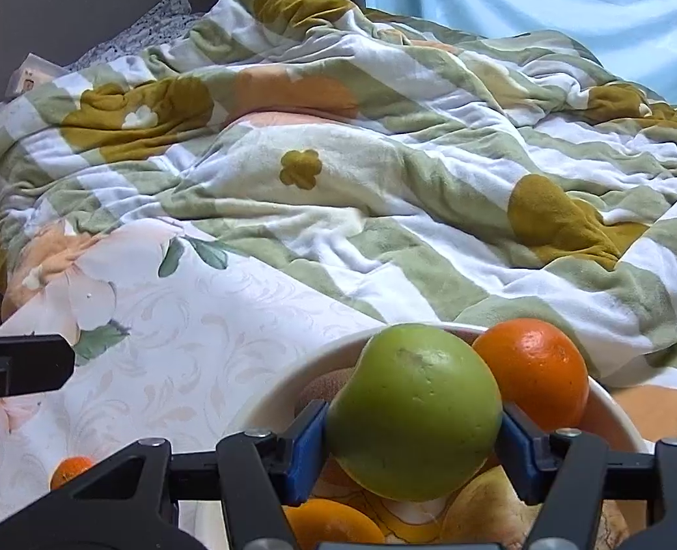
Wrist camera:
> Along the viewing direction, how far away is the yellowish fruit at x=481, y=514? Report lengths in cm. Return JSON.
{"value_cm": 14.4}
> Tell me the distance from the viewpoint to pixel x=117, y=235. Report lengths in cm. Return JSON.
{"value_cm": 37.1}
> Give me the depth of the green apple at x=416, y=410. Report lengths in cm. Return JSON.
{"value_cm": 10.7}
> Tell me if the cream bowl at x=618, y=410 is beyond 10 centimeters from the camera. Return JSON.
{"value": true}
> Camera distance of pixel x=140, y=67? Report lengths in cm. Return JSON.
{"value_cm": 93.1}
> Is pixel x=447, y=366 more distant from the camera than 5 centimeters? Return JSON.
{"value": true}
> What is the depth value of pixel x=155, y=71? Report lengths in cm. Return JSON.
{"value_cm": 93.4}
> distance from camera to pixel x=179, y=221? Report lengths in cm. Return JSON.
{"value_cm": 68.3}
